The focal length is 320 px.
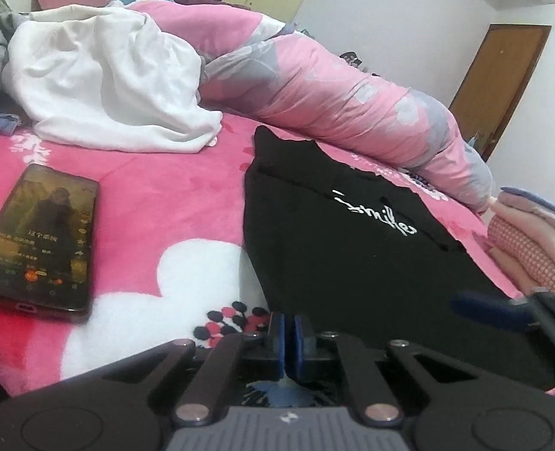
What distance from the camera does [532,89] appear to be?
5.190 feet

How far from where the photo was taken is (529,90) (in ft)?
5.27

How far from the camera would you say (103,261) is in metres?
0.18

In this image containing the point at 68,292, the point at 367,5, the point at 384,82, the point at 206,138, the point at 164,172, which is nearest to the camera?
the point at 68,292

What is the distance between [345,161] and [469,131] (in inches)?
82.53

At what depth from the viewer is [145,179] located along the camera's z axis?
0.30 m

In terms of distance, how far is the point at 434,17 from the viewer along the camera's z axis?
7.103ft

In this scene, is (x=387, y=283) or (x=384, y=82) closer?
(x=387, y=283)

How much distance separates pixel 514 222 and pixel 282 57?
0.66m

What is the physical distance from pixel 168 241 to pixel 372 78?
32.40 inches

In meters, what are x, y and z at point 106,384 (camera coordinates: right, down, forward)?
(-0.042, 0.038, 0.063)

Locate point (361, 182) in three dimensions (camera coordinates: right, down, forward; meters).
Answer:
(0.165, -0.085, 0.617)

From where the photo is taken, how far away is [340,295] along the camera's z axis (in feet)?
0.84

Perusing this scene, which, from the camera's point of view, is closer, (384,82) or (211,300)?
(211,300)

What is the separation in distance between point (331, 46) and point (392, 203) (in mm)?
2300

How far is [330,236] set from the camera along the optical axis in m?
0.35

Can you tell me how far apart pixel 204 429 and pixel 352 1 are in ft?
9.55

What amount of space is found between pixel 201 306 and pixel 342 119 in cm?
68.1

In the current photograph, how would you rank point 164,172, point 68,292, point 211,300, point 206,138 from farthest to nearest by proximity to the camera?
point 206,138 → point 164,172 → point 211,300 → point 68,292

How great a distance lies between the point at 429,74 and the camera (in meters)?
2.44

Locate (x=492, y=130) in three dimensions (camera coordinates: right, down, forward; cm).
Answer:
(157.3, -73.2, 190.2)

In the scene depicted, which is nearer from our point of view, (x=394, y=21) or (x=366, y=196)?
(x=366, y=196)

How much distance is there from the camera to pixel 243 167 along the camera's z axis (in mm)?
458
